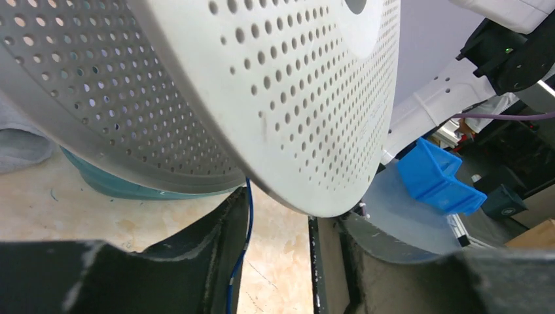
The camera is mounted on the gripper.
> How much more forward travel do the fingers need to be level with the grey cloth at (25, 145) (m)? Format: JSON
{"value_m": 0.14}
> How far left or right should I steer the arm to line up with the grey cloth at (25, 145) (m)? Format: JSON Count right as positive.
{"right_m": -0.30}
